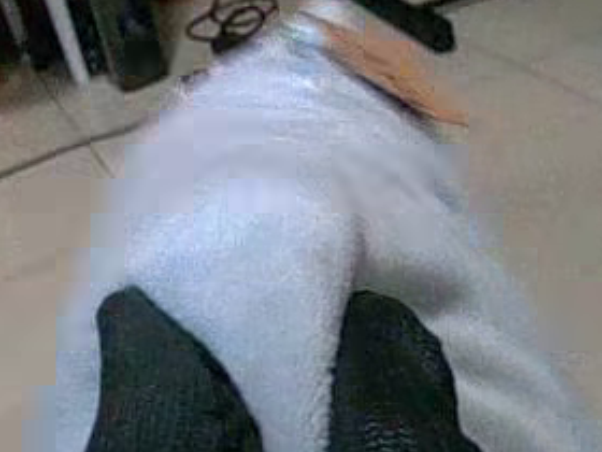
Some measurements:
Distance, point (364, 394) to point (297, 196) (mm)? Leave out the unit. 27
Which sits in front relative to the camera, point (330, 377) or the small orange tag at (392, 69)? point (330, 377)
From the camera's point of view, is point (74, 69) more than 1000 millimeters away? (yes/no) Yes
Camera-to-point (390, 265) range (mm)? Leave out the unit. 97
So which is further, point (364, 394) or point (297, 196)? point (297, 196)
What is the depth value of point (308, 272) (mm)? Leave out the unit. 77
How far off is point (349, 280) from whoever took this picture (mm)? Leave out the unit. 80
Say how far the small orange tag at (392, 69) is from point (330, 377). Answer in mm. Leave out the unit. 135
